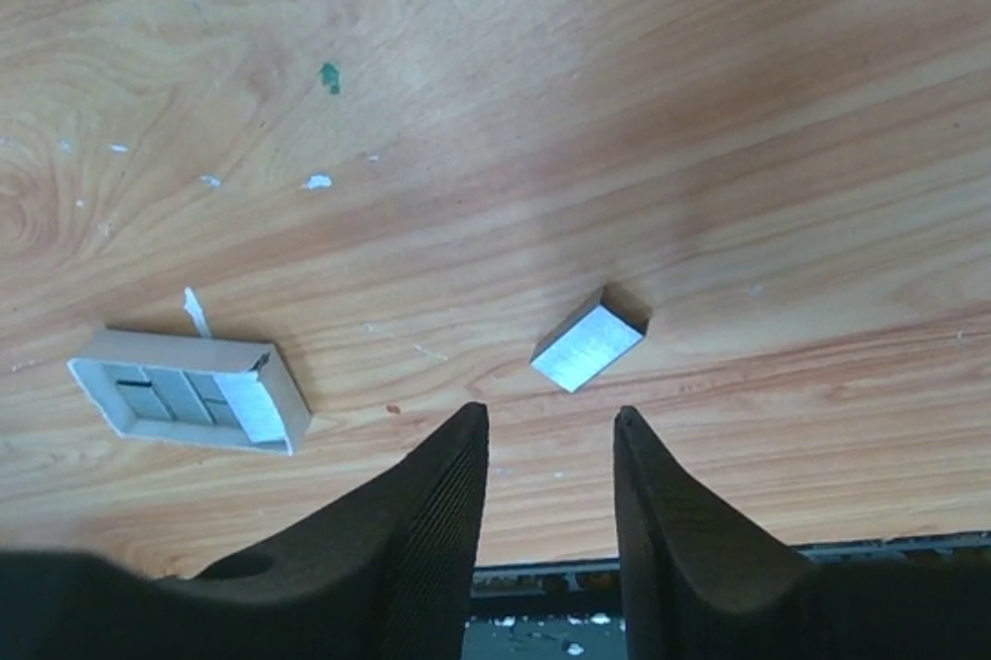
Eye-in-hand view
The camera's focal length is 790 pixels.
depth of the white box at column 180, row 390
~21.1 cm
